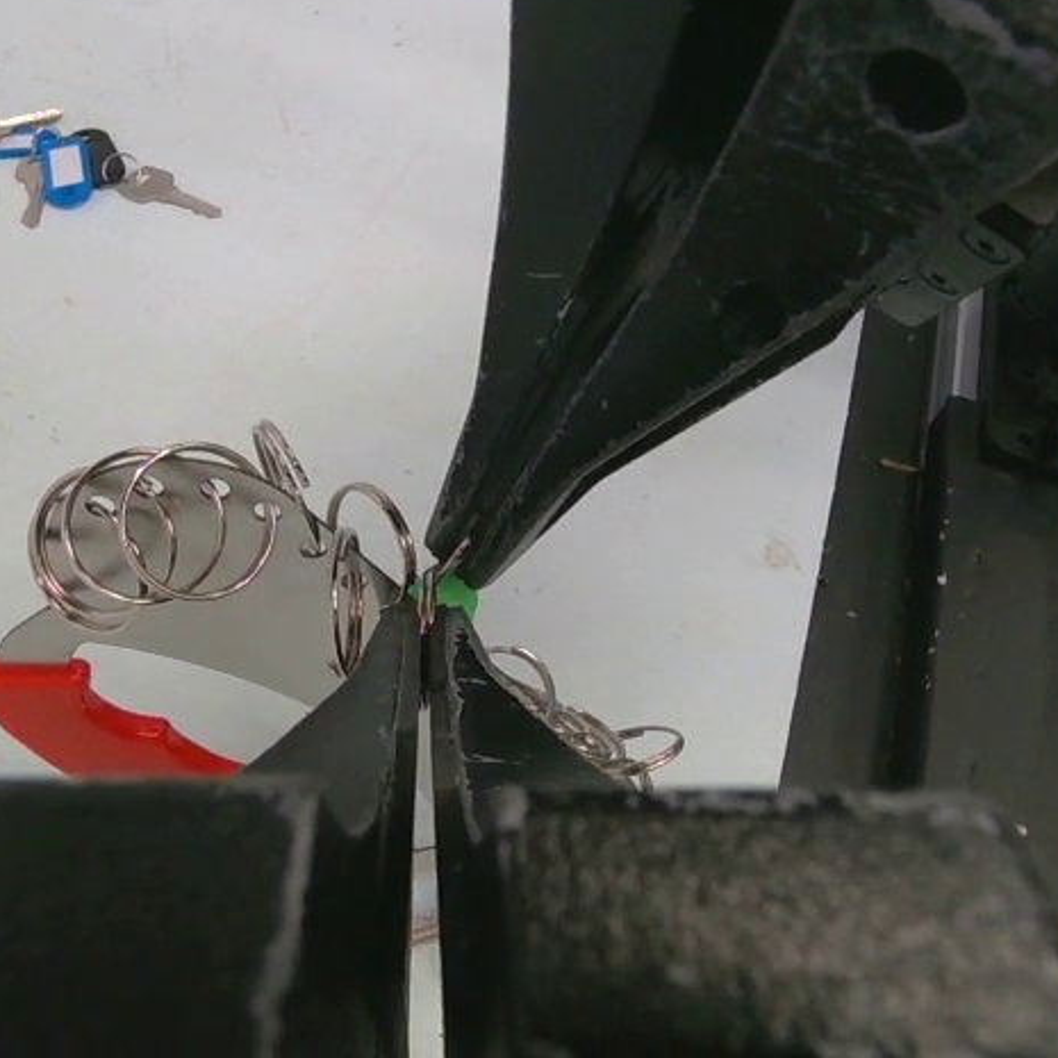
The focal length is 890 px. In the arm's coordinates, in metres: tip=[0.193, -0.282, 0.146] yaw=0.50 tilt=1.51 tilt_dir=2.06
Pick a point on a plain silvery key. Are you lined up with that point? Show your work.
Plain silvery key: at (151, 183)
Spot straight below the gripper: (404, 857)
Error right in the picture ≈ -0.126 m
Error up in the picture ≈ 0.309 m
Picture right, in the arm's axes = (cos(yaw), sin(yaw)) = (cos(0.50), sin(0.50)) = (0.878, 0.479)
Picture up, in the arm's axes = (-sin(yaw), cos(yaw)) = (-0.479, 0.878)
Move = error right × picture right + error up × picture up = -0.126 × (0.878, 0.479) + 0.309 × (-0.479, 0.878) = (-0.259, 0.211) m
Goal = tip + move = (0.193, -0.282) + (-0.259, 0.211) = (-0.066, -0.071) m
Distance to move = √((-0.259)² + 0.211²) = 0.334 m
Lined up (within 0.02 m)? 0.334 ≥ 0.02, so no
